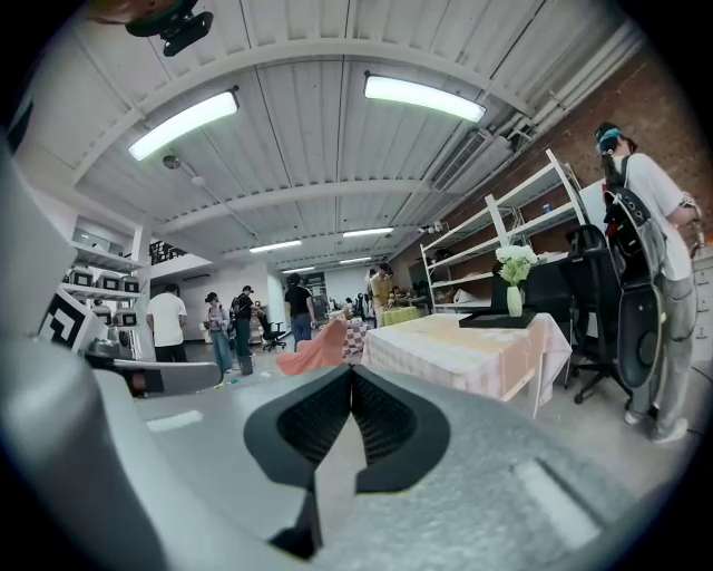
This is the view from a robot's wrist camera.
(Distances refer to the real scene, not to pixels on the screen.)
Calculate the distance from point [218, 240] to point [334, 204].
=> roughly 2.93 m
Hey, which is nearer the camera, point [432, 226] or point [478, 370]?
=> point [478, 370]
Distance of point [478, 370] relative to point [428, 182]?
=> roughly 3.26 m
